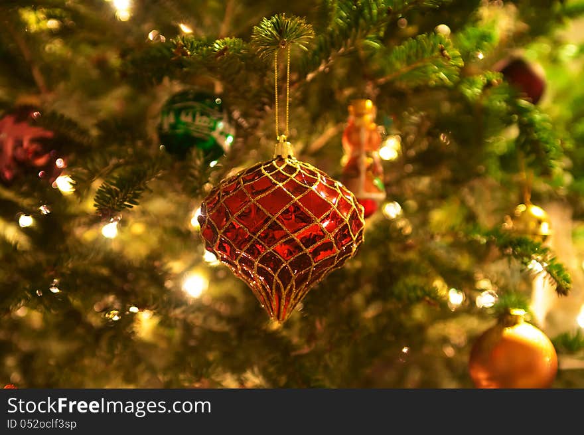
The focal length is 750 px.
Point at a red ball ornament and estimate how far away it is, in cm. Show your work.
Position in the image: (282, 228)
Edges: (200, 223), (362, 234)
Size in the image = √((362 - 200)² + (234 - 223)²) = 162 px
Real size ≈ 10.0 cm
Distance from the camera = focal length × real size / size in the image = 750 × 10.0 / 162 = 46.3 cm
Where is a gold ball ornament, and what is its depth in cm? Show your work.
Position in the image: (513, 356)
Edges: (470, 357), (556, 354)
Size in the image = √((556 - 470)² + (357 - 354)²) = 86 px
Real size ≈ 6.2 cm
Distance from the camera = focal length × real size / size in the image = 750 × 6.2 / 86 = 54.1 cm
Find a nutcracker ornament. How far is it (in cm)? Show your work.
Position in the image: (363, 156)
Edges: (359, 100), (368, 216)
Size in the image = √((368 - 359)² + (216 - 100)²) = 116 px
Real size ≈ 9.0 cm
Distance from the camera = focal length × real size / size in the image = 750 × 9.0 / 116 = 58.2 cm
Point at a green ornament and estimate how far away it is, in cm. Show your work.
Position in the image: (195, 125)
Edges: (162, 110), (232, 141)
Size in the image = √((232 - 162)² + (141 - 110)²) = 77 px
Real size ≈ 5.7 cm
Distance from the camera = focal length × real size / size in the image = 750 × 5.7 / 77 = 55.5 cm
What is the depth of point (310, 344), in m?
0.61
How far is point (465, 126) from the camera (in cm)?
63.4
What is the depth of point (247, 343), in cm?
60.7
